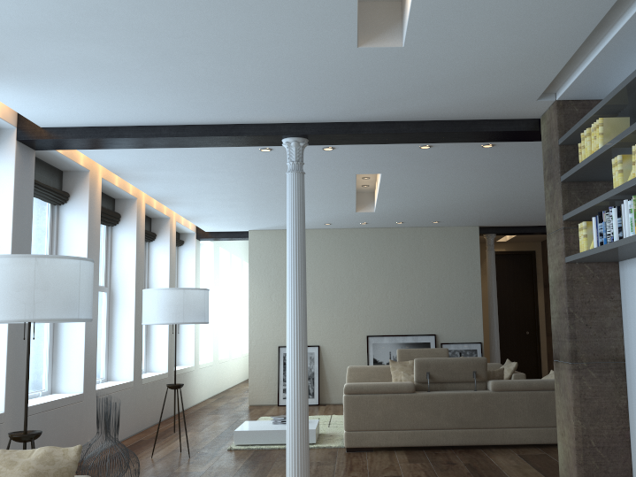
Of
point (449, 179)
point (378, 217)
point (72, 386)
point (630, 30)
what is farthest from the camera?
point (378, 217)

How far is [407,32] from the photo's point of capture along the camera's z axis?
4533mm

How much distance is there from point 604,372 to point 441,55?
2634 millimetres

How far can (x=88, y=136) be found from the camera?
663cm

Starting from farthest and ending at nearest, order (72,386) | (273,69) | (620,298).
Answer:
(72,386)
(620,298)
(273,69)

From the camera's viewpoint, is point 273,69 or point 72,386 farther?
point 72,386

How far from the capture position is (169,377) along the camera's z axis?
12.0 meters

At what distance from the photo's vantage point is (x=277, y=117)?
6381mm

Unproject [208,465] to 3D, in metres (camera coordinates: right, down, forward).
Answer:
(-1.05, 2.18, 7.67)

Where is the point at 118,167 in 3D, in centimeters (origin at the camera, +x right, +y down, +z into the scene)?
(-209, -75, 834)

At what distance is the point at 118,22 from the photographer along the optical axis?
4.39m

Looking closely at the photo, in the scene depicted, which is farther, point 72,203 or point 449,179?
point 449,179

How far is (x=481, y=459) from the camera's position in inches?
299

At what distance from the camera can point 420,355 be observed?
11.9m

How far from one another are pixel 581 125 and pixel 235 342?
15.0 m

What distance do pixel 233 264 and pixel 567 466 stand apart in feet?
47.2

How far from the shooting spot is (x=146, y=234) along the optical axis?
11.6 m

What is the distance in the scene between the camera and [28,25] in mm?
4423

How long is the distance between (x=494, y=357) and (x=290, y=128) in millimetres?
8459

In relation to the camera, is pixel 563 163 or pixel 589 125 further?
pixel 563 163

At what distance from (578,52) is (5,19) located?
11.5 feet

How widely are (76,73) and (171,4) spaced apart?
1407 mm

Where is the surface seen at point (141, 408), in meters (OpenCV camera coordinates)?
(-2.29, 2.21, 10.43)
